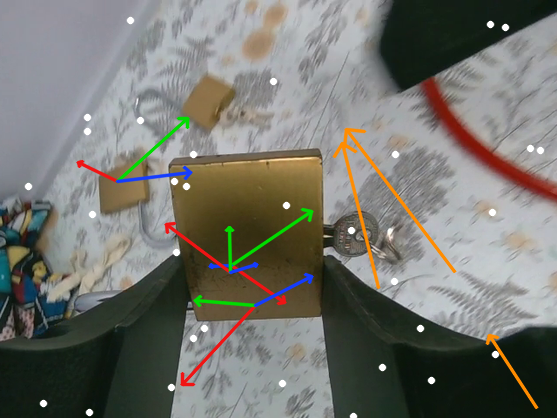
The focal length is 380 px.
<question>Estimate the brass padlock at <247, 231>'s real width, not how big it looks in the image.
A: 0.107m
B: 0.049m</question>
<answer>B</answer>
